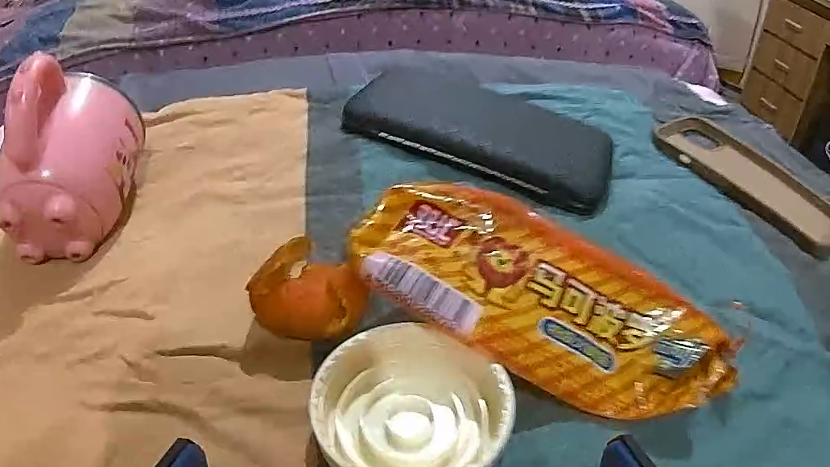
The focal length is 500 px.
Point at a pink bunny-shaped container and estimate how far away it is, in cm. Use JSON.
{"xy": [67, 169], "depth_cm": 17.4}
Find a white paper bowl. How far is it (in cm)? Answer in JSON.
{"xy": [410, 415], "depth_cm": 15.2}
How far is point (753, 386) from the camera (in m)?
0.164
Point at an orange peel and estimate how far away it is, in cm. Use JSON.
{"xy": [304, 298], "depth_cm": 16.6}
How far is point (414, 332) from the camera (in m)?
0.160
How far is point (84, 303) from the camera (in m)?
0.181
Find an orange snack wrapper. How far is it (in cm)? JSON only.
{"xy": [537, 298], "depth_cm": 17.0}
